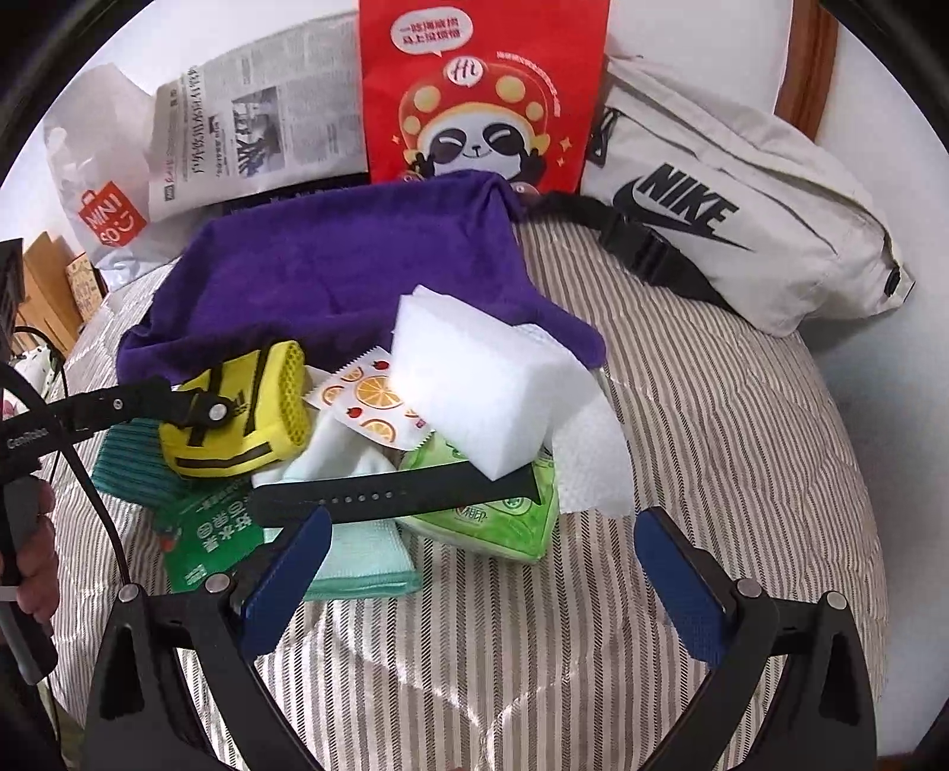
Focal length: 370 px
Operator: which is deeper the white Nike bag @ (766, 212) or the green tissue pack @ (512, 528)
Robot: The white Nike bag
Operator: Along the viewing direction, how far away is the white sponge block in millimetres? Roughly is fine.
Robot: Approx. 143 millimetres
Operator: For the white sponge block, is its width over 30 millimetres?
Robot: Yep
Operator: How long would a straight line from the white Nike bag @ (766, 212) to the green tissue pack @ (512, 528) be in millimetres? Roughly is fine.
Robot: Approx. 315 millimetres
